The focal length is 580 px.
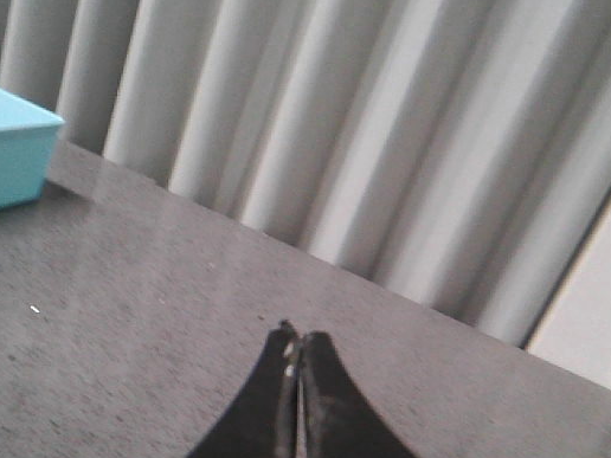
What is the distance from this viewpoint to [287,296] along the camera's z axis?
0.67 m

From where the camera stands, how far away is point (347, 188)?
0.77 m

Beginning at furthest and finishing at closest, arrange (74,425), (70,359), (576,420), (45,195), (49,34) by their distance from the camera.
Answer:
(49,34)
(45,195)
(576,420)
(70,359)
(74,425)

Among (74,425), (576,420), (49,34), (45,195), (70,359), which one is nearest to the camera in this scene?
(74,425)

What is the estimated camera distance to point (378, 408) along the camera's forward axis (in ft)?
1.76

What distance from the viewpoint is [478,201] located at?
717 millimetres

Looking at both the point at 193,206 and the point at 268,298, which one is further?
the point at 193,206

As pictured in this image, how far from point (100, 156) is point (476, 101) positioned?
1.794ft

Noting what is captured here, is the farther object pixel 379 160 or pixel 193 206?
pixel 193 206

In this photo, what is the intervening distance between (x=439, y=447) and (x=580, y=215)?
13.44 inches

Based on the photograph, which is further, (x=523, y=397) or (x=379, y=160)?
(x=379, y=160)

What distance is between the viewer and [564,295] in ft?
2.38

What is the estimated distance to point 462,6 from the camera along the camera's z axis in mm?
675

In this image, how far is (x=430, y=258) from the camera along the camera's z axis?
2.513ft

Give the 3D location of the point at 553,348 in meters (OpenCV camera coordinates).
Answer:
(0.313, 0.151, 0.743)

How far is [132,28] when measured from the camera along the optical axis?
85.3 centimetres

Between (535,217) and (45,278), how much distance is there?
56.4 centimetres

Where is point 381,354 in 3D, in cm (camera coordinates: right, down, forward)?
(8.1, 13.4, 62.4)

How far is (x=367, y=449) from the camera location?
7.4 cm

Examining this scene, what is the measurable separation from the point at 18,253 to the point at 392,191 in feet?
1.48

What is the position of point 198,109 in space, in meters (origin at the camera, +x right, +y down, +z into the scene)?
(-0.149, -0.166, 0.801)

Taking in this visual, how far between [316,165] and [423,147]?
14.6cm

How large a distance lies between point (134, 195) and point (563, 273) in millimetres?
566
